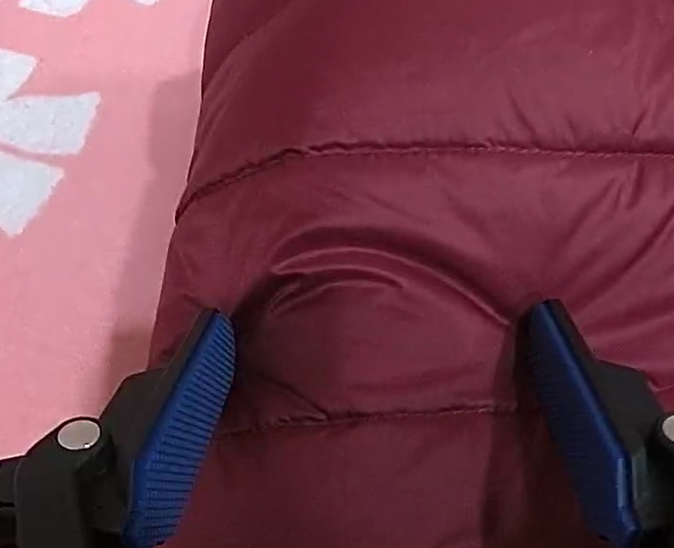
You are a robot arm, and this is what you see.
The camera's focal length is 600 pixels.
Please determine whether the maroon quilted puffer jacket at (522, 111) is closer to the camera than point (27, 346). Yes.
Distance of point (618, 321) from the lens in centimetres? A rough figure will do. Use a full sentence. The estimated depth of point (618, 321) from the camera is 11 cm.
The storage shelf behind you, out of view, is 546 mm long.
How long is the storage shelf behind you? The storage shelf behind me is 546 mm long.
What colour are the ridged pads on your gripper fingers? The ridged pads on my gripper fingers are blue.
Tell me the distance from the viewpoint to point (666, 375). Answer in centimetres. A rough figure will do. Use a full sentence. The z-distance from the camera to point (666, 375) is 11 cm.
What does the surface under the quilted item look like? It is a pink surface with a white pattern on it.
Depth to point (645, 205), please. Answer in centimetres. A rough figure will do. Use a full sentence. The distance from the camera to point (645, 205) is 12 cm.
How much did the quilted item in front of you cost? I can't tell what it cost from the photo.
